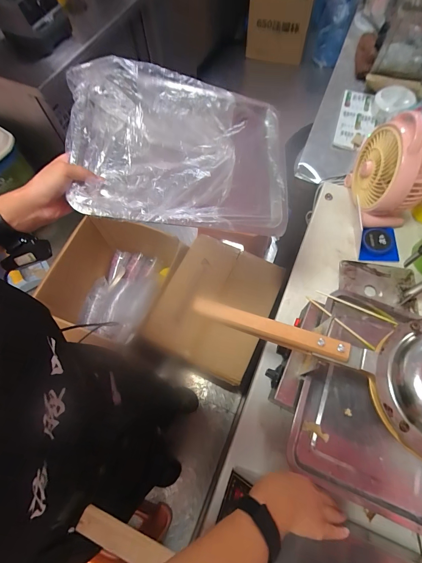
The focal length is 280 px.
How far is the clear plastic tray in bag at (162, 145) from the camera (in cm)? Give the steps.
Endpoints: (65, 145), (283, 145)
Physical size ≈ 36.1 cm
Apparent size = 283 - 65 = 218 px
Distance from the camera = focal length × physical size / apparent size = 280 × 36.1 / 218 = 46.4 cm
